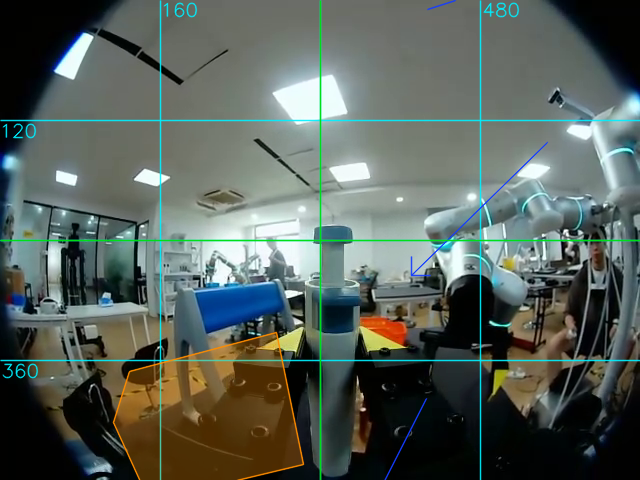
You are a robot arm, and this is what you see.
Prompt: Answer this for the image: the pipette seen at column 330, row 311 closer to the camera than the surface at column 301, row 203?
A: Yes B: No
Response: A

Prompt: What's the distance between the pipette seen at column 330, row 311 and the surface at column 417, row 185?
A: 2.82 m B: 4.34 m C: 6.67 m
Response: B

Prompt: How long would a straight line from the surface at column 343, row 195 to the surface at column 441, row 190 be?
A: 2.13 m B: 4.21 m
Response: A

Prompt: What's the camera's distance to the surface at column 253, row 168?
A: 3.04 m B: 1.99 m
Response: A

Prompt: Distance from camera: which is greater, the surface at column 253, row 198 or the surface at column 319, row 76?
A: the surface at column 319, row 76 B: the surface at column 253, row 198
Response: B

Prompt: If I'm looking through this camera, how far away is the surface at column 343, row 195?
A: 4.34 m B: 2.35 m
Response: A

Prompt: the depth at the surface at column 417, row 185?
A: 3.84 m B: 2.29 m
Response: A

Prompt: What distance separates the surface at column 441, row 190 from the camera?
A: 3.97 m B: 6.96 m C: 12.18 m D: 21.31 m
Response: A

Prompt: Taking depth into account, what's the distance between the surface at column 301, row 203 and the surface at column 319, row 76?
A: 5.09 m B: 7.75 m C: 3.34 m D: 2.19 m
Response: C

